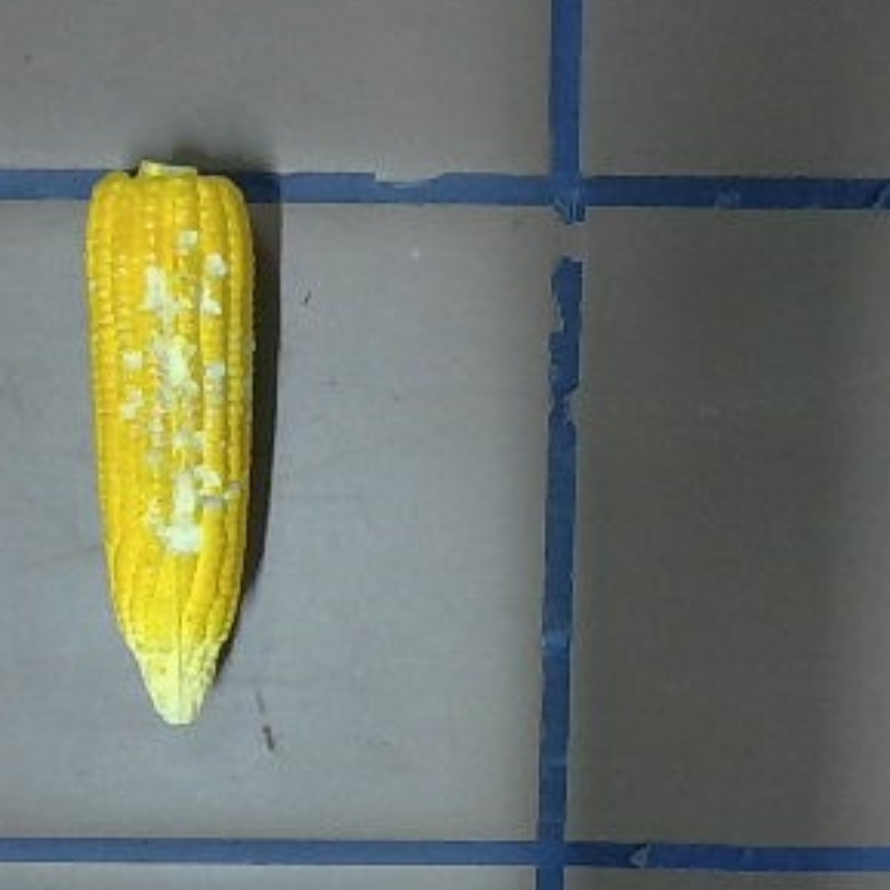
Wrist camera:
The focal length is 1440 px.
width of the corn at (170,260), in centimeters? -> 4.6 cm
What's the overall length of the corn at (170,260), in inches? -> 7.2 in
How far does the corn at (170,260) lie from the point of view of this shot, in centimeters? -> 42.8 cm
